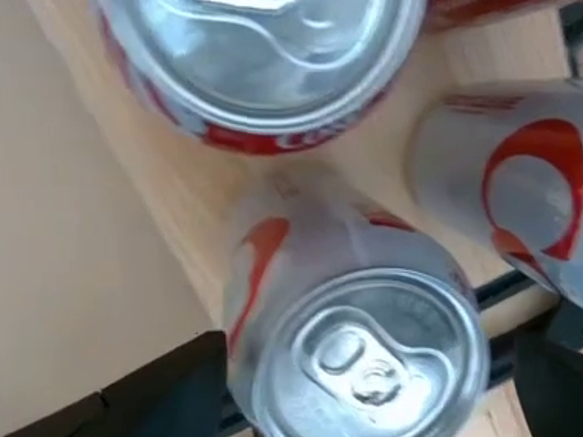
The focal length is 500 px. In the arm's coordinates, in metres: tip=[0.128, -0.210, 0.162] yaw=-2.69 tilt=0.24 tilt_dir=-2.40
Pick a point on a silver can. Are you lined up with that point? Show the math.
Silver can: pixel (358, 359)
Spot straight below the gripper: (371, 349)
Gap right in the picture ≈ -0.003 m
Gap up in the picture ≈ -0.002 m
Picture right, in the arm's axes = (cos(yaw), sin(yaw)) = (cos(-2.69), sin(-2.69)) = (-0.900, -0.436)
Picture up, in the arm's axes = (-sin(yaw), cos(yaw)) = (0.436, -0.900)
Move = gap right · picture right + gap up · picture up = -0.003 · (-0.900, -0.436) + (-0.002) · (0.436, -0.900) = (0.002, 0.003) m
New position = tip + move = (0.128, -0.210) + (0.002, 0.003) = (0.130, -0.207) m
Length of the move = √(0.002² + 0.003²) = 0.004 m
Lined up (within 0.02 m)? 0.004 < 0.02, so yes
